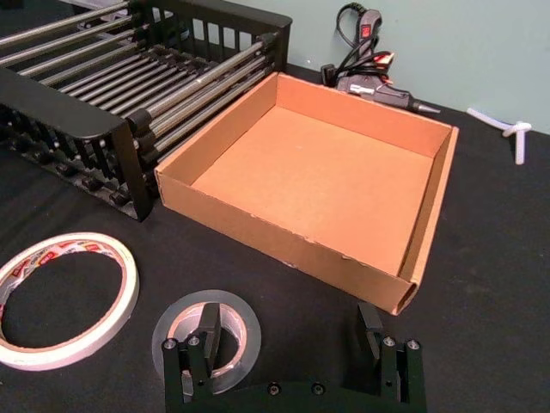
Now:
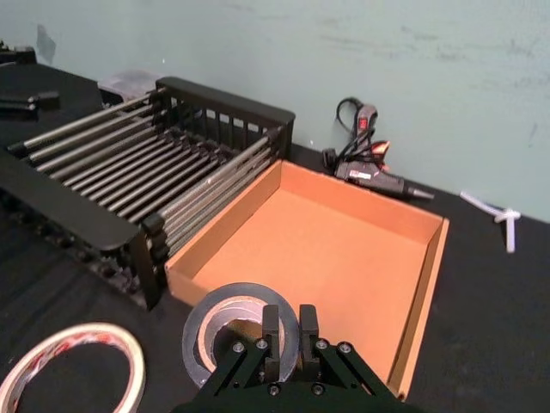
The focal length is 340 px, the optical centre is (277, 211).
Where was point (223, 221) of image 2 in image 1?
[217, 130]
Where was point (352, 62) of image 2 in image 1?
out of view
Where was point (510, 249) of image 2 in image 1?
[519, 162]
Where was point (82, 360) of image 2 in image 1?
[71, 269]
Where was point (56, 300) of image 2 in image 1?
[38, 214]
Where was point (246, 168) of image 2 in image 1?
[240, 74]
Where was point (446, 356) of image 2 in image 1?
[455, 259]
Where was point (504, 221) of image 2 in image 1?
[513, 134]
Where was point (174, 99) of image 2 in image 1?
[156, 9]
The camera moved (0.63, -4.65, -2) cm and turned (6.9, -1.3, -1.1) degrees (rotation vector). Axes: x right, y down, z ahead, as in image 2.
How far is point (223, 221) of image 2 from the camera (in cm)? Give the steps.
Match in image 1: (217, 130)
Lens distortion: small
Corrected for the turn = (217, 130) rotated by (-6.9, 1.3, 1.1) degrees = (227, 171)
Shift in y = 171 - 221 = -50 px
Pixels from centre = 171 - 211 = -40 px
Depth = (focal length * move down - pixels from centre * move ahead) / shift = (340 * (-4.65) - (-40) * (-2)) / (-50) = (-1581 - 80) / (-50) = -1661 / (-50) = 33.2 cm
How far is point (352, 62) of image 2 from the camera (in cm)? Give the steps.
Match in image 1: out of view, so can't triangulate
Depth: about 42.2 cm
